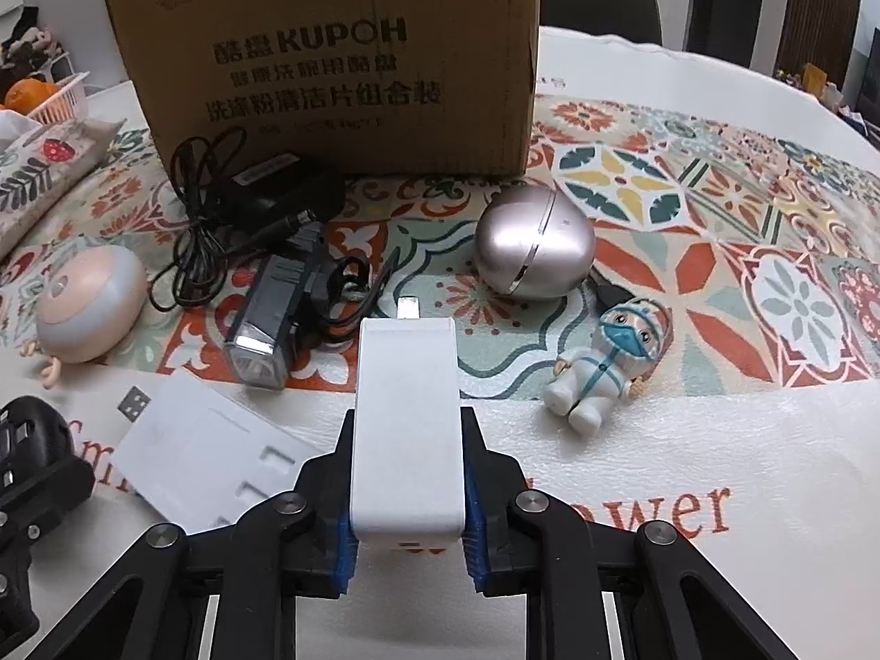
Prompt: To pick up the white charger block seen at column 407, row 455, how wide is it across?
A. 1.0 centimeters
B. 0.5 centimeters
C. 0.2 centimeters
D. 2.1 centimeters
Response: D

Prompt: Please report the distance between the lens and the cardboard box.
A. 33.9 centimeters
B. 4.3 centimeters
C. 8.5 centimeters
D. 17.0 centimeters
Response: D

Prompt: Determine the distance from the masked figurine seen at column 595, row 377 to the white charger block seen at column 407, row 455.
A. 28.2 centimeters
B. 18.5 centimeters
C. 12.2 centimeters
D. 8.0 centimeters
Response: D

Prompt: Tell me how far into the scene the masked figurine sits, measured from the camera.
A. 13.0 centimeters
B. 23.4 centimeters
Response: A

